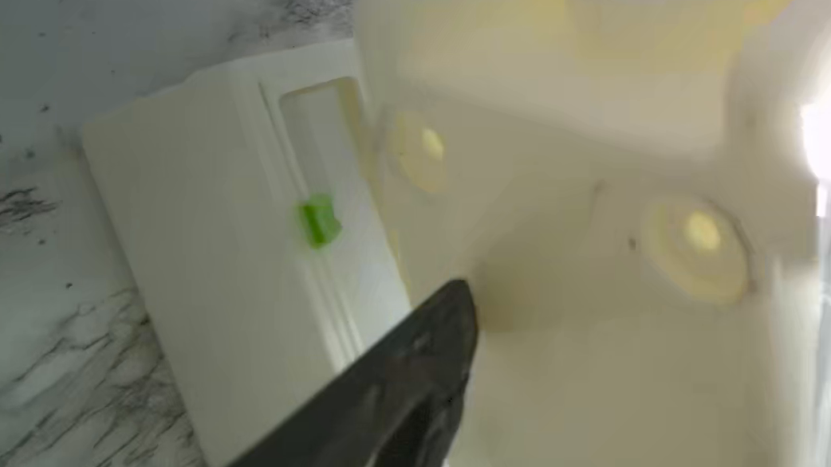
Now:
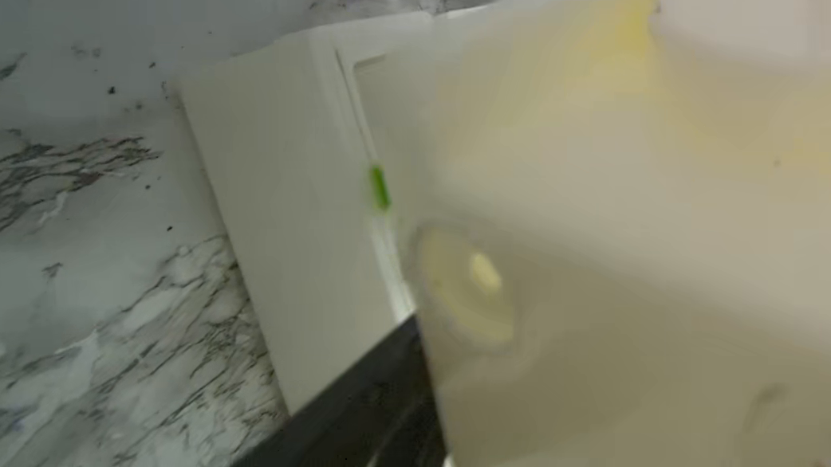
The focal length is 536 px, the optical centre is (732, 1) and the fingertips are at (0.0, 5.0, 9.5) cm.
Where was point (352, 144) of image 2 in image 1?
[279, 181]
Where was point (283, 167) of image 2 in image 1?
[201, 210]
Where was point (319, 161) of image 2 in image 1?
[242, 201]
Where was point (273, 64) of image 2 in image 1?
[188, 99]
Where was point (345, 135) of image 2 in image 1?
[271, 171]
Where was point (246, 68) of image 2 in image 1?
[156, 105]
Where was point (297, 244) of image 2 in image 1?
[218, 291]
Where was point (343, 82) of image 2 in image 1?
[267, 116]
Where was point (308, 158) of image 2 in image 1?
[229, 198]
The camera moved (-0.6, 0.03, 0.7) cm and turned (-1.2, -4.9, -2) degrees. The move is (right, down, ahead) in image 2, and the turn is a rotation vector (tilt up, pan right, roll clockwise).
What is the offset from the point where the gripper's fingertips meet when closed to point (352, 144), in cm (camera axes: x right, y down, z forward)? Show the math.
Same point in image 1: (279, 181)
Lens distortion: small
With the camera's turn undone = (279, 181) rotated by (1.2, 4.9, 2) degrees = (350, 143)
Shift in x = 350 - 352 = -2 px, too small to triangulate
Estimated depth ≈ 24.8 cm
Right of the camera ≈ -17.7 cm
Down from the camera ≈ 6.2 cm
Offset = (right, down, depth) - fingertips = (-17.7, 6.2, 24.8) - (0.0, 5.0, 9.5) = (-17.7, 1.2, 15.3) cm
Between the fingers? no
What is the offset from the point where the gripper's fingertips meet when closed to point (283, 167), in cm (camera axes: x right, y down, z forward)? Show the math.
Same point in image 1: (201, 210)
Lens distortion: small
With the camera's turn undone = (201, 210) rotated by (1.2, 4.9, 2) degrees = (282, 166)
Shift in x = 282 - 283 = -1 px, too small to triangulate
Estimated depth ≈ 24.6 cm
Right of the camera ≈ -20.7 cm
Down from the camera ≈ 7.1 cm
Offset = (right, down, depth) - fingertips = (-20.7, 7.1, 24.6) - (0.0, 5.0, 9.5) = (-20.7, 2.1, 15.1) cm
Between the fingers? no
